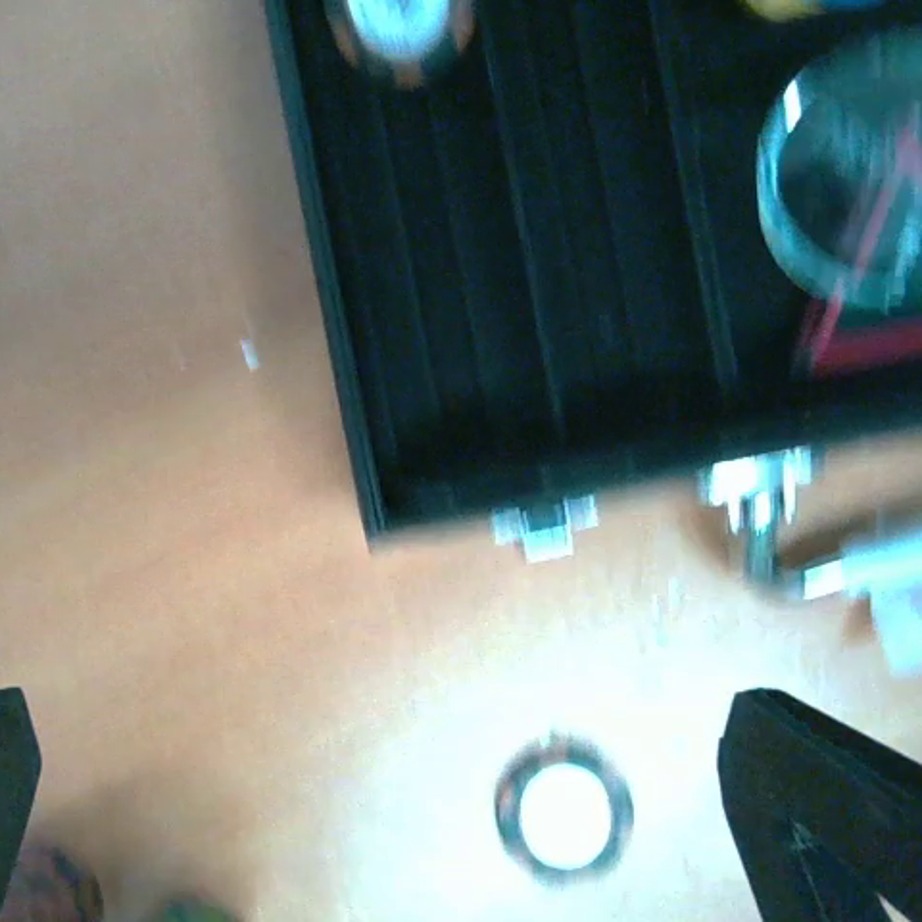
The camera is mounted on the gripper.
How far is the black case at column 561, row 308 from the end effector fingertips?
Roughly 0.140 meters.

